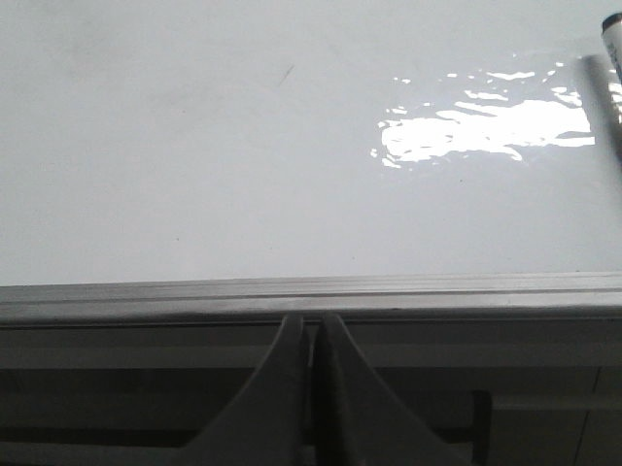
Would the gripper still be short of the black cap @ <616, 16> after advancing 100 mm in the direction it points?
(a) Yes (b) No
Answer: a
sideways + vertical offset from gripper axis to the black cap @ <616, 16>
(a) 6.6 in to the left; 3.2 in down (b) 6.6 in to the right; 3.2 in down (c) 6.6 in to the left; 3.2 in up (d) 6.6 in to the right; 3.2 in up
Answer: d
